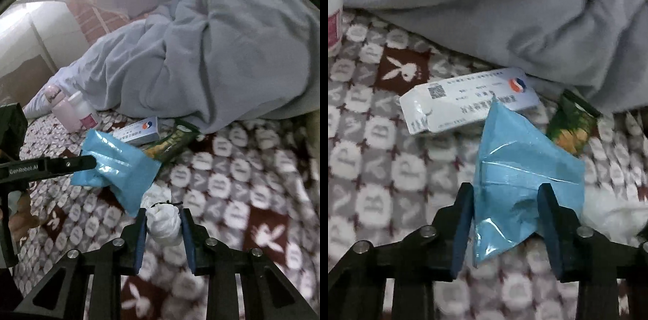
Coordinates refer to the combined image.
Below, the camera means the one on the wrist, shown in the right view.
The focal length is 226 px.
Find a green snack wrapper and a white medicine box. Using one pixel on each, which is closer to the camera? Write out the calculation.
Green snack wrapper: pixel (571, 127), depth: about 20.5 cm
White medicine box: pixel (469, 106), depth: about 18.0 cm
Compare the depths: 18.0 < 20.5
Closer to the camera: white medicine box
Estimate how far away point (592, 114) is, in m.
0.234
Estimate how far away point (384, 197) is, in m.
0.133
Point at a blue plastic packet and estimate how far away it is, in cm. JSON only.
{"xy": [523, 161], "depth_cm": 12.2}
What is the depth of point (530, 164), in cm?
12.5
